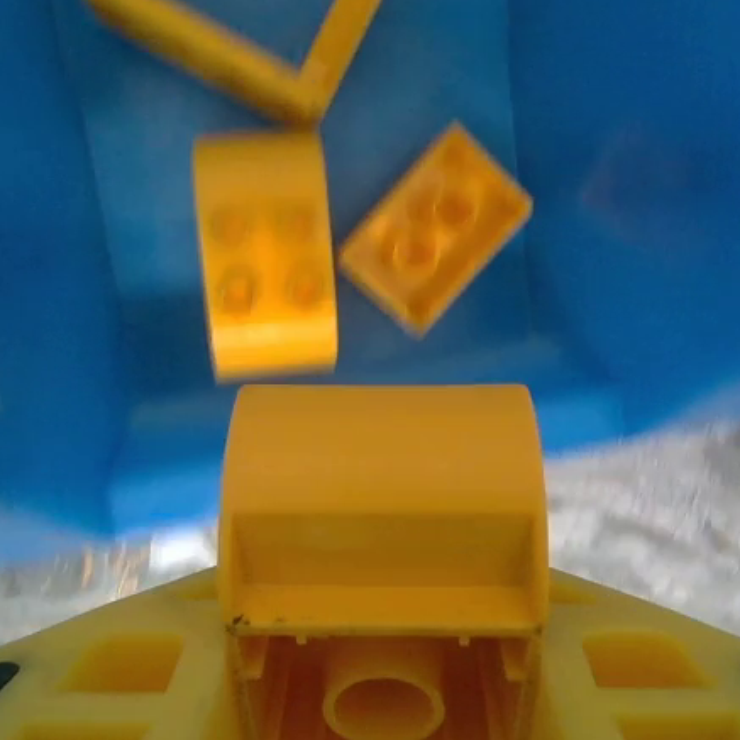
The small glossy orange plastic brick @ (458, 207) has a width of 0.03 m.
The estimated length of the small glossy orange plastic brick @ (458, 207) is 0.05 m.
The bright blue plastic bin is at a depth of 0.13 m.
